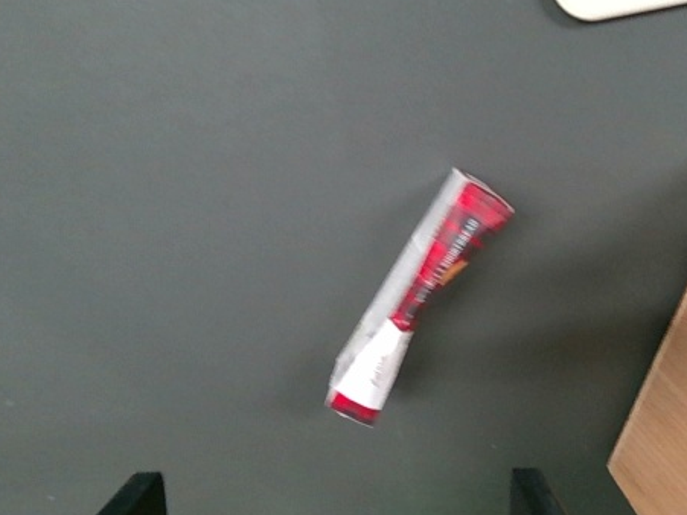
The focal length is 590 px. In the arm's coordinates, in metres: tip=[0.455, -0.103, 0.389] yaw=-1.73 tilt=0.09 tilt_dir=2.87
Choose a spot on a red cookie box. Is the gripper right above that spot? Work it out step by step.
Red cookie box: pixel (419, 296)
Spot straight below the gripper: (366, 234)
Offset right in the image ≈ 0.041 m
Offset up in the image ≈ -0.026 m
Image right, in the arm's axes = (cos(yaw), sin(yaw)) = (cos(-1.73), sin(-1.73)) = (-0.159, -0.987)
Image up, in the arm's axes = (-sin(yaw), cos(yaw)) = (0.987, -0.159)
Move = offset right · image right + offset up · image up = 0.041 · (-0.159, -0.987) + (-0.026) · (0.987, -0.159) = (-0.032, -0.036) m
Goal = tip + move = (0.455, -0.103) + (-0.032, -0.036) = (0.423, -0.139) m
Length of the move = √((-0.032)² + (-0.036)²) = 0.048 m
Lined up (within 0.02 m)? 0.048 ≥ 0.02, so no
